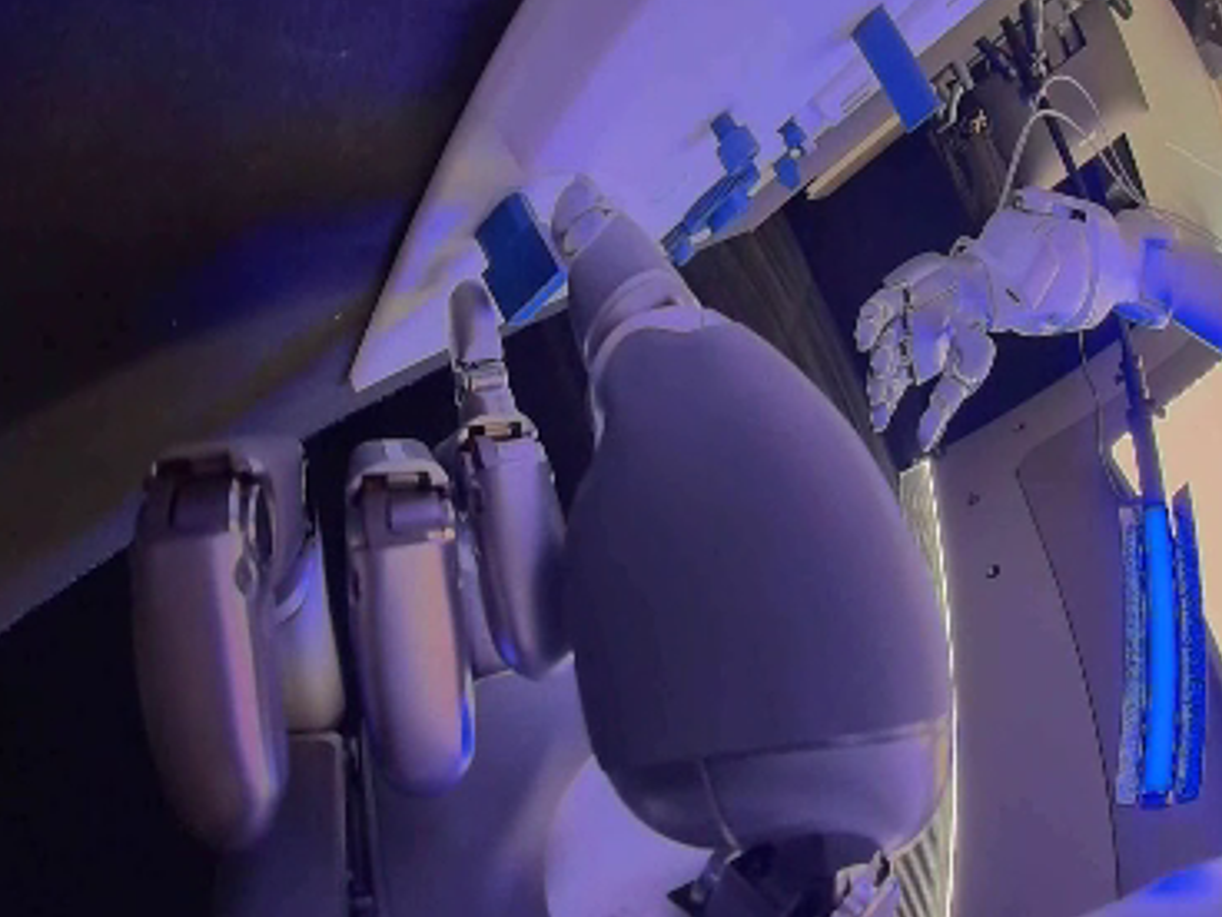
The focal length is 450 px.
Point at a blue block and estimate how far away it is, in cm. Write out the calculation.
Position in the image: (519, 264)
Endpoints: (492, 214), (540, 305)
Apparent size = √((540 − 492)² + (305 − 214)²) = 103 px
True size ≈ 2.6 cm
Depth = focal length × true size / apparent size = 450 × 2.6 / 103 = 11.4 cm
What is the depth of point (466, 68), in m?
0.079
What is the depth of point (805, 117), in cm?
24.1
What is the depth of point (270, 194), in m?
0.068
